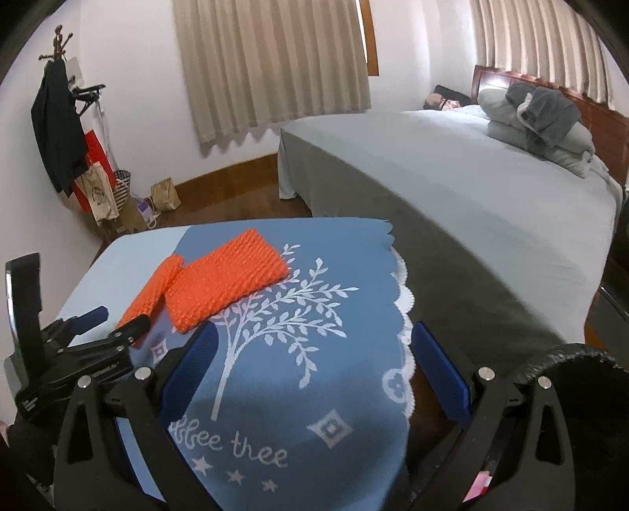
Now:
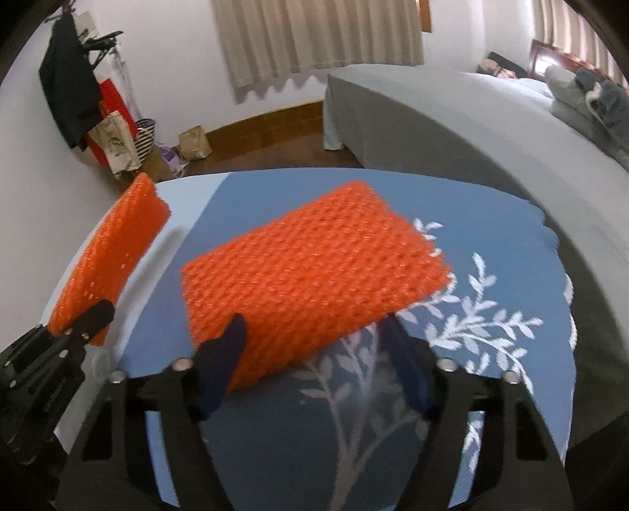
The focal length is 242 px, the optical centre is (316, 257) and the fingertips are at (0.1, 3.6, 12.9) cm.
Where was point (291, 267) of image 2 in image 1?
[200, 279]
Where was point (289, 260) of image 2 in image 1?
[200, 276]
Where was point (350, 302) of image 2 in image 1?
[229, 289]
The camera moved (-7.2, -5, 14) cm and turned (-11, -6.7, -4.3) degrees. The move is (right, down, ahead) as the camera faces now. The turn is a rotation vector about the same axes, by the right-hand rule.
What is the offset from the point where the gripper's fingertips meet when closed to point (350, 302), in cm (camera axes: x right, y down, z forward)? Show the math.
In image 1: (229, 289)
Lens distortion: too large to triangulate
Depth by eye ~ 11.7 cm
Right of the camera = (x - centre x) * depth / focal length = (350 - 316) * 11.7 / 242 = 1.6 cm
Down from the camera = (y - centre y) * depth / focal length = (302 - 257) * 11.7 / 242 = 2.2 cm
Offset = (right, down, depth) - fingertips = (1.6, 2.2, 11.7) - (0.1, 3.6, 12.9) = (1.5, -1.4, -1.2) cm
Between the fingers? maybe
